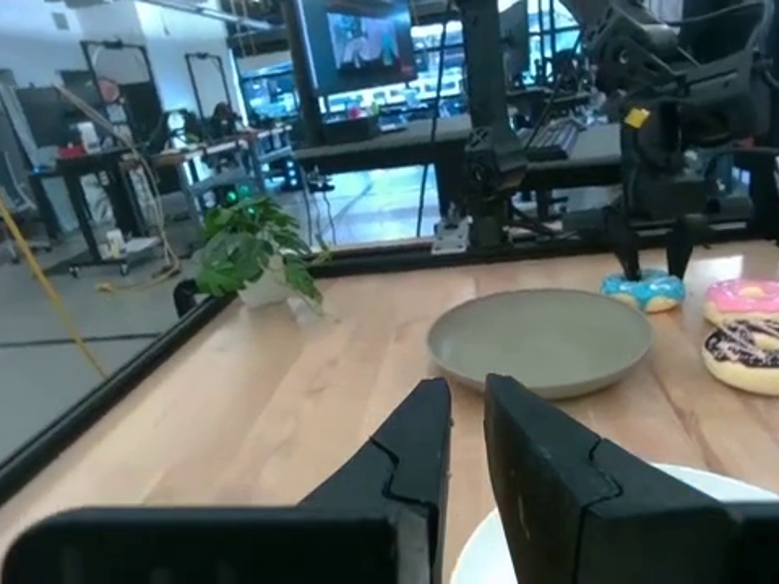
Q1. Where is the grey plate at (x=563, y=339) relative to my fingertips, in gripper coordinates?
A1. right 13.0 centimetres, then down 14.9 centimetres, then forward 35.1 centimetres

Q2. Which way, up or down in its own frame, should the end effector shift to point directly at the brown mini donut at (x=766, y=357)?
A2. down

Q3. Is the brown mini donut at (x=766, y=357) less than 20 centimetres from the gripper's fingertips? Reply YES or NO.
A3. NO

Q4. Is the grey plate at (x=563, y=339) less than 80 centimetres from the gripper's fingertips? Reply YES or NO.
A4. YES

